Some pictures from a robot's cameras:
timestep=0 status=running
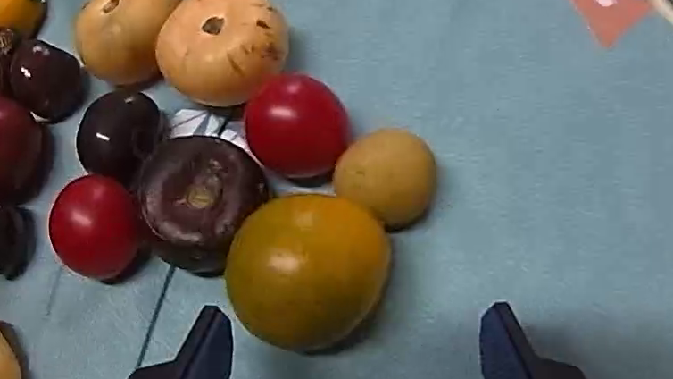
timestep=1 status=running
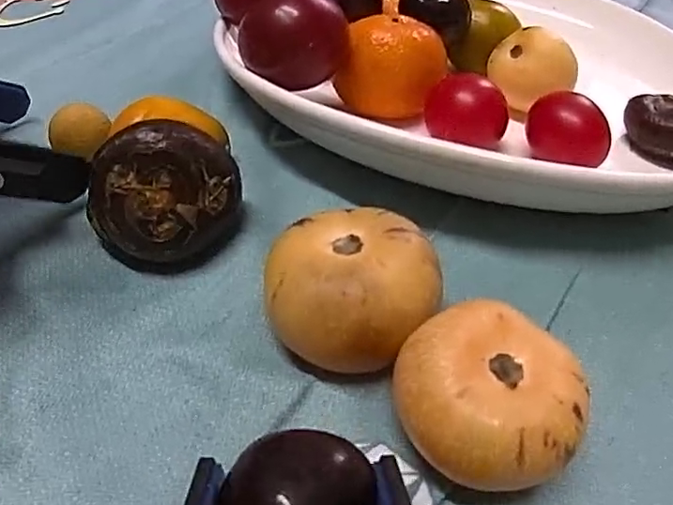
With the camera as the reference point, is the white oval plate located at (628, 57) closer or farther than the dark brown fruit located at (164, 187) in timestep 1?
farther
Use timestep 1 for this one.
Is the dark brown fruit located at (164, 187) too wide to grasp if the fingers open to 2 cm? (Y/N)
Y
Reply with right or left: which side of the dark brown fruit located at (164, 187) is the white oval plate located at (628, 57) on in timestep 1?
right
